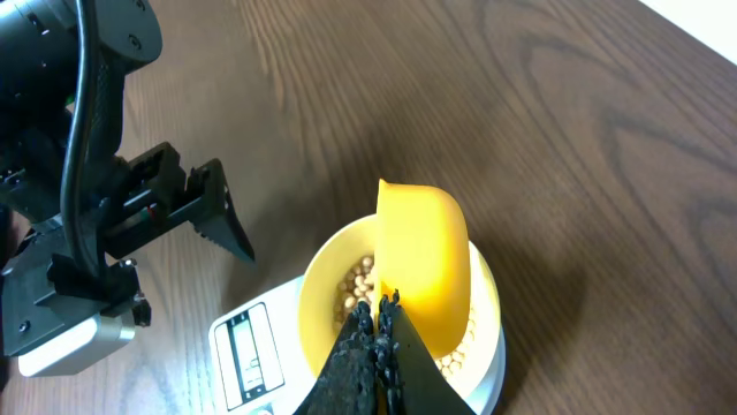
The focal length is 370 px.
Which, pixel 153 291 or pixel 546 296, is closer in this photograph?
pixel 546 296

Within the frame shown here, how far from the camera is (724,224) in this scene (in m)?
0.26

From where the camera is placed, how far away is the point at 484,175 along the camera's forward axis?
1.058 feet

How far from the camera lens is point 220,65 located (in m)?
0.48

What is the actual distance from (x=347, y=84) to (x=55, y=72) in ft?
0.92

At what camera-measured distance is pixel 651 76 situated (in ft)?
1.04

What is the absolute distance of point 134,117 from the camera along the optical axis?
0.49 meters

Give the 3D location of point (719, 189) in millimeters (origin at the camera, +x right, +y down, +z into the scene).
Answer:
(257, -12, 269)

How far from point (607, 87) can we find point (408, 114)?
17.6 cm

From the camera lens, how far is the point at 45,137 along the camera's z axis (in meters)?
0.19

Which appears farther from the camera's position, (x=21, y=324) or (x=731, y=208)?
(x=731, y=208)

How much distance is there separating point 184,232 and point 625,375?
397 mm

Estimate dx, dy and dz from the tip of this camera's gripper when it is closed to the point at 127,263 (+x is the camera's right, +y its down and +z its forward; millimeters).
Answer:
(-118, -6, 90)

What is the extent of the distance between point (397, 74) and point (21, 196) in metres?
0.32

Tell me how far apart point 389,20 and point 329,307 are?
0.34 metres

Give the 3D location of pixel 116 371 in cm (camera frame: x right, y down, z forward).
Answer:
(-23.4, 15.6, 34.8)

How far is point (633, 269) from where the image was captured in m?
0.26

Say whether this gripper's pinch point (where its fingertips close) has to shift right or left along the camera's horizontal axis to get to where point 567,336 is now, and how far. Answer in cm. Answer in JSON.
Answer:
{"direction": "right", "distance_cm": 14.0}

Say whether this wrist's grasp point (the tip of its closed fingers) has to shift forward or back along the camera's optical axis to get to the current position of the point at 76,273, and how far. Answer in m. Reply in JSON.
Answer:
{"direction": "forward", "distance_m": 0.075}

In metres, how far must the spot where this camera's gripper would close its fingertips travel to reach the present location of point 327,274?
0.16

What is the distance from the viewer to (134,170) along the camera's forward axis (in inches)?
9.29

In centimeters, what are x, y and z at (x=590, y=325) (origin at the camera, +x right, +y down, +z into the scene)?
(15.6, 8.3, 25.7)

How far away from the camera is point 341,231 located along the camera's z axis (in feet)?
0.80

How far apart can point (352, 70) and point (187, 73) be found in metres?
0.24

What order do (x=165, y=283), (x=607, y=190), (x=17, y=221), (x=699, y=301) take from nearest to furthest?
(x=699, y=301) → (x=607, y=190) → (x=165, y=283) → (x=17, y=221)

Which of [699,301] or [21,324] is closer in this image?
[21,324]

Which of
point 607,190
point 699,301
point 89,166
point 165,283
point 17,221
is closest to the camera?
point 89,166
